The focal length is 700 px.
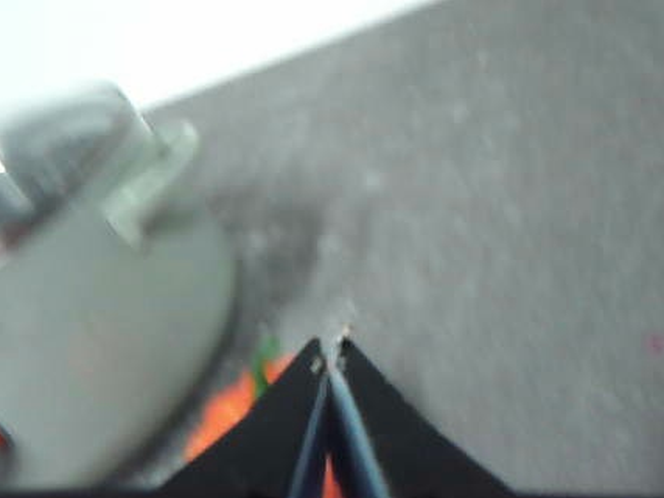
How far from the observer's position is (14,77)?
35.68 inches

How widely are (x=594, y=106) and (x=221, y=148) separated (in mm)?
350

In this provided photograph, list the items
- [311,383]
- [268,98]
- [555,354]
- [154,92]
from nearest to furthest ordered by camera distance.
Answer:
1. [311,383]
2. [555,354]
3. [268,98]
4. [154,92]

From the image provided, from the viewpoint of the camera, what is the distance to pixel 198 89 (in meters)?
0.86

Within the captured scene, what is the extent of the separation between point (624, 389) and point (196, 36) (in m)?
0.69

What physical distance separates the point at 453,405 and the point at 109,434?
160 millimetres

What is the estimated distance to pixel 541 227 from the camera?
37.5cm

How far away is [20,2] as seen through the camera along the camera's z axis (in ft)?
2.75

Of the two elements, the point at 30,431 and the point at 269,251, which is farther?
the point at 269,251

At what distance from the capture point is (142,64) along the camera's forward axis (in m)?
0.86

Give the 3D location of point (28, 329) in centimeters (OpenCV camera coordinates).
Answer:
(-13.0, 3.4, 30.2)

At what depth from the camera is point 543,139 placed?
443 mm

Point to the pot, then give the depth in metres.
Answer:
[24,333], 0.302 metres

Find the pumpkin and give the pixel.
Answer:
(227,417)

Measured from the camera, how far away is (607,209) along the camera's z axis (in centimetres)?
36.4

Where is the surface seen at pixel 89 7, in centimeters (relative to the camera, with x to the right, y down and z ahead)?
(-28.9, -28.8, 82.6)

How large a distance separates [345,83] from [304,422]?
59.4cm

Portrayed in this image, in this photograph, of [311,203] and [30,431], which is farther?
[311,203]

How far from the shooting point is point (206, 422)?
0.37m
